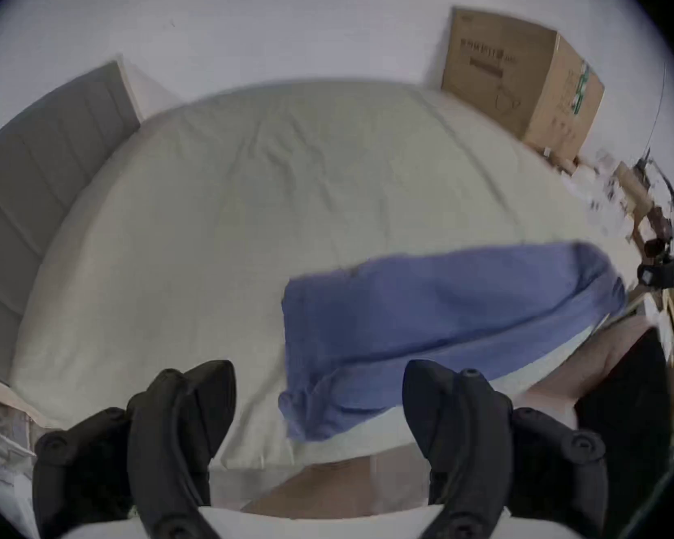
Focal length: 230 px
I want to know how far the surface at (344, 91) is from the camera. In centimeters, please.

Approximately 63.5 cm.

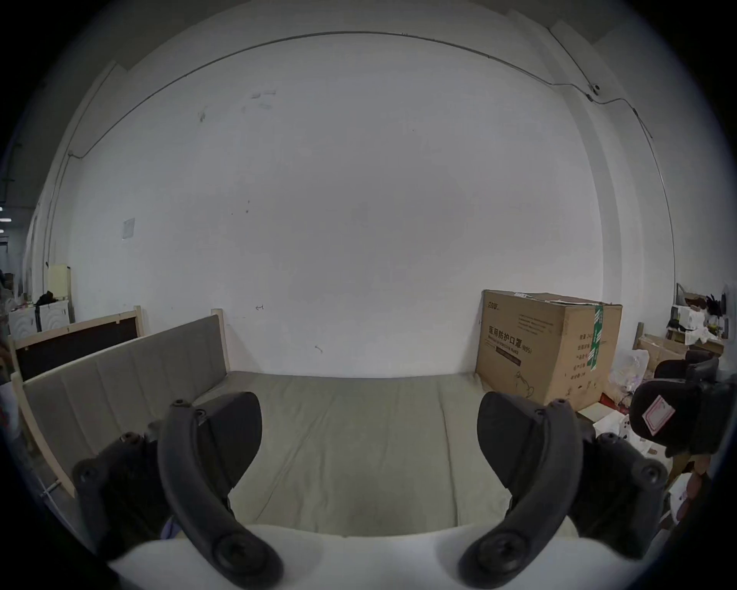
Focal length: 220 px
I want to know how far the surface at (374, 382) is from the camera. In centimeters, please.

Approximately 110.4 cm.

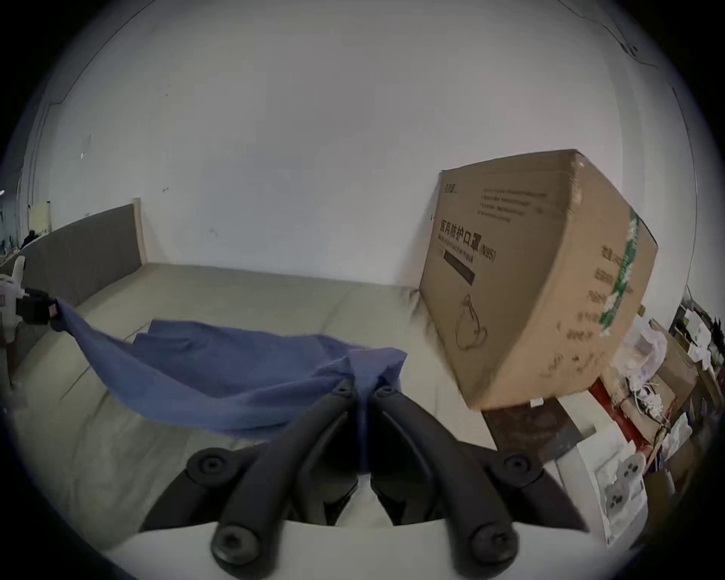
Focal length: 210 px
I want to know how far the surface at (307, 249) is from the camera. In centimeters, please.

Approximately 83.6 cm.

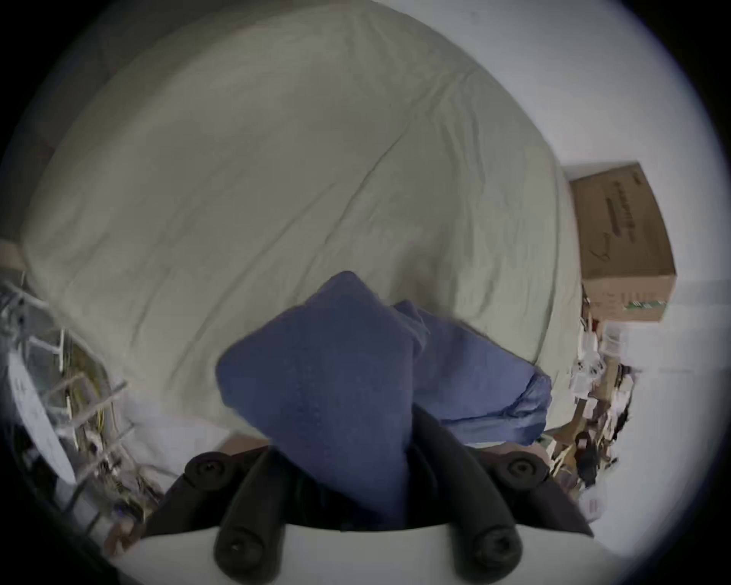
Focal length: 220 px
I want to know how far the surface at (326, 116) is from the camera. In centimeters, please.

Approximately 18.8 cm.

